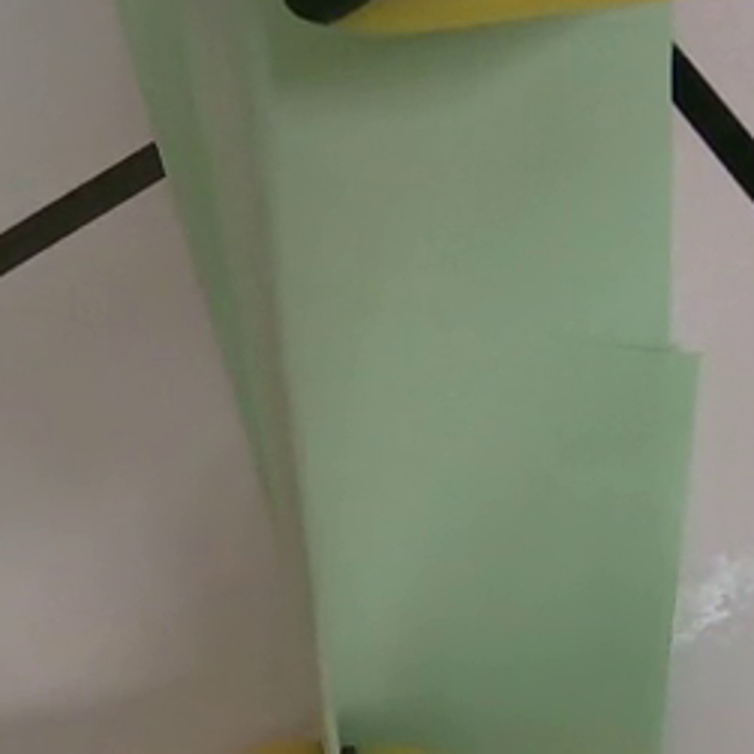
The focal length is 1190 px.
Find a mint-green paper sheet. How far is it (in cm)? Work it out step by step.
Pixel: (428, 220)
Endpoints: (213, 316), (669, 185)
Span in pixels = √((669 - 213)² + (316 - 185)²) = 474 px
Physical span ≈ 4.4 cm
Distance = focal length × physical span / span in pixels = 1190 × 4.4 / 474 = 11.0 cm
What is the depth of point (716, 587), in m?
0.100
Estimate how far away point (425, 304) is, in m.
0.108
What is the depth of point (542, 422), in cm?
10.6
